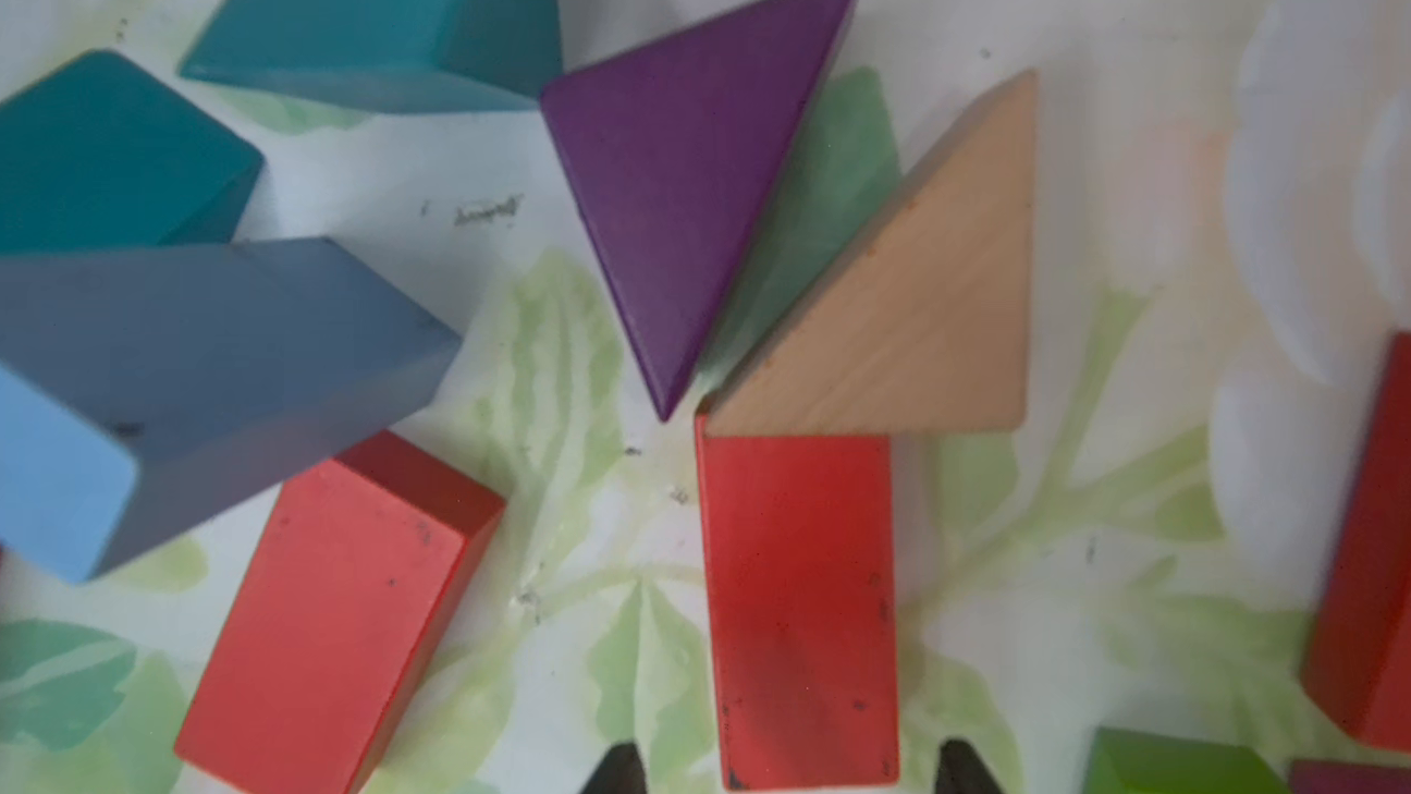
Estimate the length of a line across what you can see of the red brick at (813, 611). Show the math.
True span ≈ 2.9 cm
Endpoints: (708, 615), (894, 609)
Apparent span = sqrt((894 - 708)^2 + (615 - 609)^2) = 186 px
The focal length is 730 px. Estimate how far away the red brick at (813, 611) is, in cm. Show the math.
Distance = focal length * true span / apparent span = 730 * 2.9 / 186 = 11.4 cm
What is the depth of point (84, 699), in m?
0.14
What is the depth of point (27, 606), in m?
0.14
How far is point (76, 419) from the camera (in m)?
0.07
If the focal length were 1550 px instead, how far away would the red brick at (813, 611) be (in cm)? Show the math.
Distance = focal length * true span / apparent span = 1550 * 2.9 / 186 = 24.2 cm
